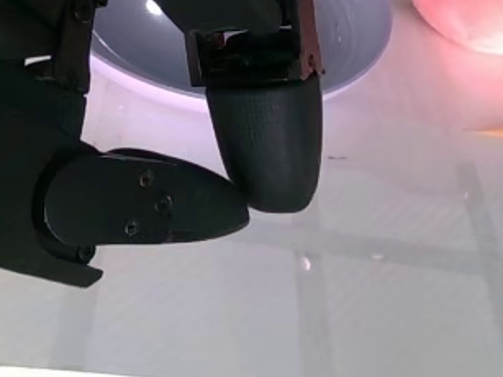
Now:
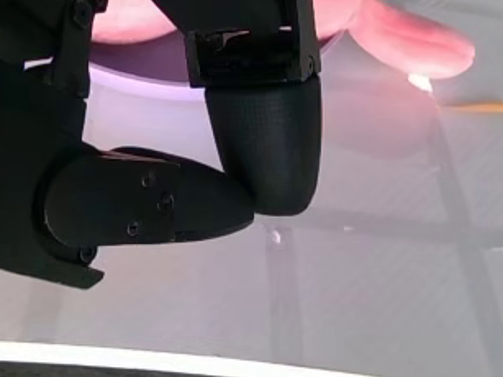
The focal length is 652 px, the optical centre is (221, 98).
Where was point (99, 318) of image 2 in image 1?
[128, 346]
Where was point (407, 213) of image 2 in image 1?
[435, 242]
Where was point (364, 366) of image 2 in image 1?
out of view
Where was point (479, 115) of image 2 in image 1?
out of view
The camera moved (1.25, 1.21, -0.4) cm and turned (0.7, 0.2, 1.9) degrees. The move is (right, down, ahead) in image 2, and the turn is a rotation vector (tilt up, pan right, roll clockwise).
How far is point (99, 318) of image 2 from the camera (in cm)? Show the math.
Same point in image 1: (128, 346)
Lens distortion: small
Corrected for the turn = (128, 346) rotated by (-0.7, -0.2, -1.9) degrees = (134, 358)
Disparity in y = 358 - 318 = 40 px
Pixels from centre = 358 - 98 = 260 px
Depth = (focal length * move down - pixels from centre * move ahead) / disparity = (652 * 1.21 - 260 * (-0.4)) / 40 = (788.92 - (-104)) / 40 = 892.92 / 40 = 22.3 cm
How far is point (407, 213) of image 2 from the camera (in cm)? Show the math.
Same point in image 1: (435, 242)
Lens distortion: small
Corrected for the turn = (435, 242) rotated by (-0.7, -0.2, -1.9) degrees = (438, 243)
Disparity in x = 438 - 407 = 31 px
Pixels from centre = 438 - 221 = 217 px
Depth = (focal length * move right - pixels from centre * move ahead) / disparity = (652 * 1.25 - 217 * (-0.4)) / 31 = (815 - (-86.8)) / 31 = 901.8 / 31 = 29.1 cm
